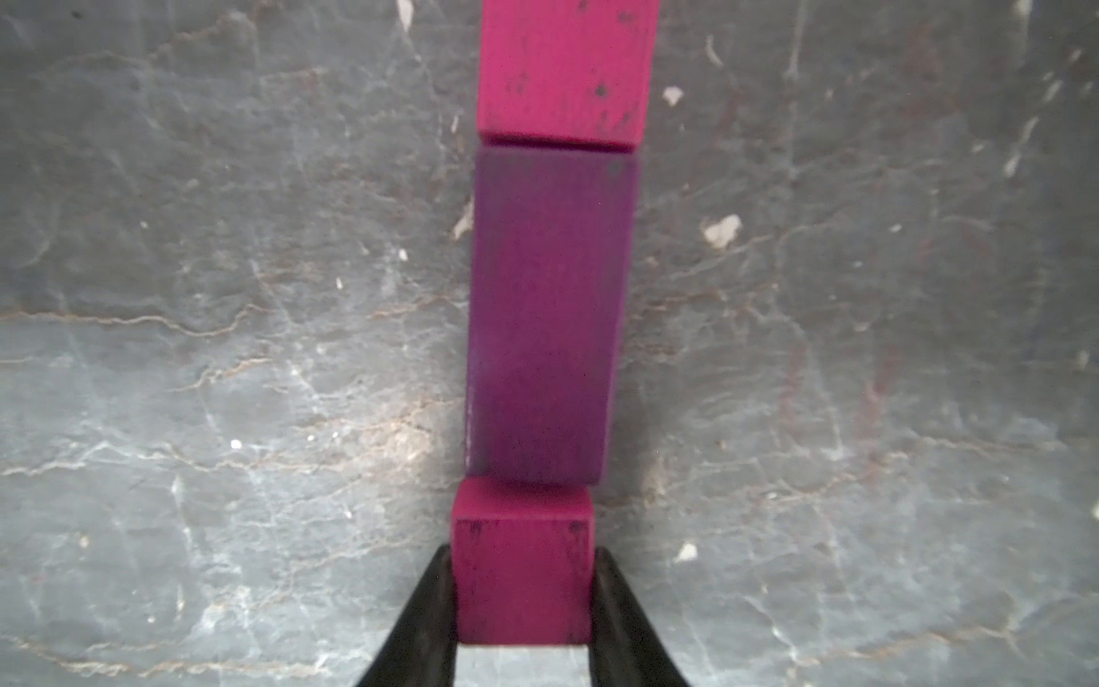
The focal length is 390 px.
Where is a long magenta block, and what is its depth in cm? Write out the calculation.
Position in the image: (521, 528)
Endpoints: (452, 561), (593, 561)
Apparent size = 593 - 452 = 141 px
Actual size ≈ 2.9 cm
Depth = focal length · actual size / apparent size = 390 · 2.9 / 141 = 8.0 cm
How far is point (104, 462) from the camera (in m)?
0.097
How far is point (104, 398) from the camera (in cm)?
9.4
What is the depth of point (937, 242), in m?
0.080
